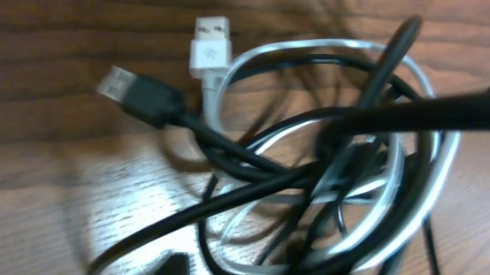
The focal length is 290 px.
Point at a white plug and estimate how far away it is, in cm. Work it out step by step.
Position in the image: (211, 44)
Edges: (191, 47), (230, 47)
Size in pixels = 230 − 191 = 39 px
Physical size ≈ 1.3 cm
Depth = focal length × physical size ÷ size in pixels = 290 × 1.3 ÷ 39 = 9.7 cm
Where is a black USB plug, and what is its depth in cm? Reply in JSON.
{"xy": [150, 100], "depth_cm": 9.0}
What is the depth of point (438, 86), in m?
0.19
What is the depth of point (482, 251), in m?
0.32
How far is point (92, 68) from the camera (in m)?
0.10
